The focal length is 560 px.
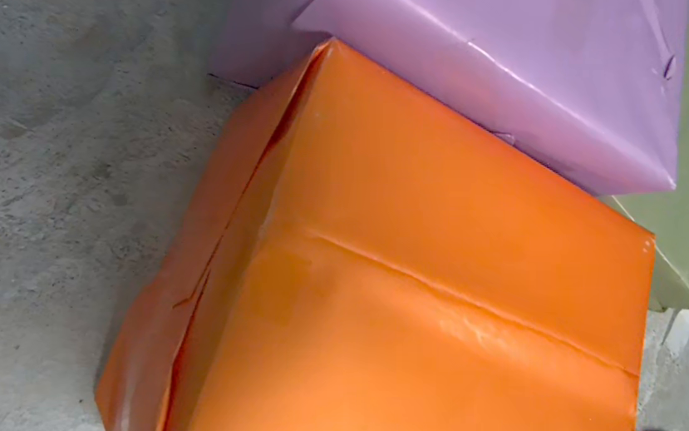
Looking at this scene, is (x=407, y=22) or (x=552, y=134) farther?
(x=552, y=134)

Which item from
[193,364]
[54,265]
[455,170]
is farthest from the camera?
[54,265]

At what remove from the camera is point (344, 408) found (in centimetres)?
16.1

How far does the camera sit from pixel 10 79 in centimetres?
23.2

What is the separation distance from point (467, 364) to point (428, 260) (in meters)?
0.033

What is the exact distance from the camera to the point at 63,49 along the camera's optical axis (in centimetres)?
24.0

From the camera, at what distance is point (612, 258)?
20.9 cm

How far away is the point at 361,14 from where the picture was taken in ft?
0.544

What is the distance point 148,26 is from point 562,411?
0.731 ft

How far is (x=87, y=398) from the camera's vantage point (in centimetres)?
24.2

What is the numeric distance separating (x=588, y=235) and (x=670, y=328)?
260mm

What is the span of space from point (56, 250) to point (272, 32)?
0.119 metres

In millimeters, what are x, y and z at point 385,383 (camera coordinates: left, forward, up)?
(-13, 167, -44)

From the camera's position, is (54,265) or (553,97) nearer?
(553,97)

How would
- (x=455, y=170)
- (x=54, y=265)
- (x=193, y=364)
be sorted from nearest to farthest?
(x=193, y=364) < (x=455, y=170) < (x=54, y=265)

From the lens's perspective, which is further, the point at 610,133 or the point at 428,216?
the point at 610,133

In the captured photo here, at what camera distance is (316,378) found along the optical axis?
159mm

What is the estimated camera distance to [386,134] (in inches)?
6.76

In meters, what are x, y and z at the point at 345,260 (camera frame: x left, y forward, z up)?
(-0.001, 0.163, -0.011)

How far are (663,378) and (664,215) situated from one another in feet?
0.458

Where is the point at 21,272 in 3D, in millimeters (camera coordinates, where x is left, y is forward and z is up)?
(120, 233, -18)

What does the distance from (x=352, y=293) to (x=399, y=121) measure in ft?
0.167

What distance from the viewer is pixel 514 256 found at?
188mm
